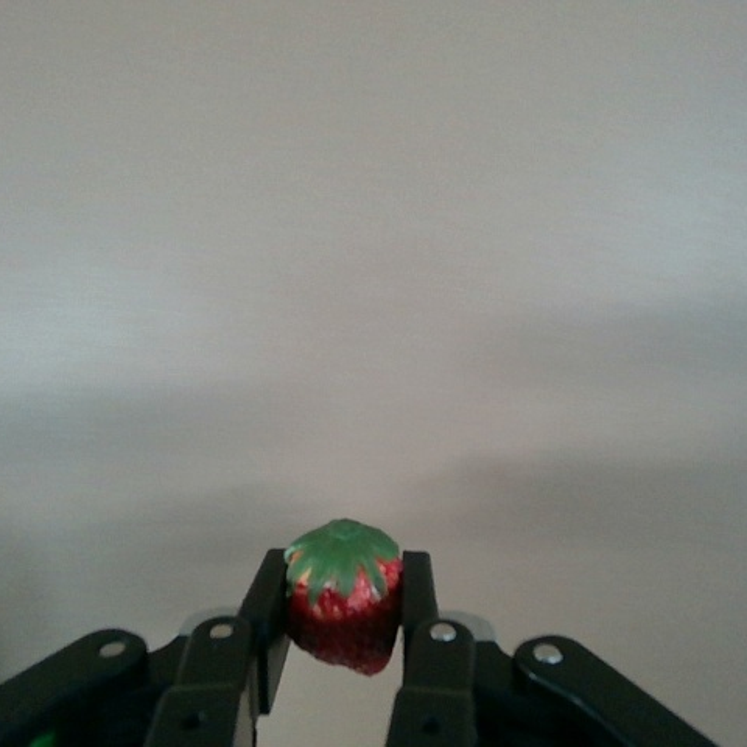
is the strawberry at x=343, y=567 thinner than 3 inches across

Yep

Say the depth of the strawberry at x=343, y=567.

137 millimetres

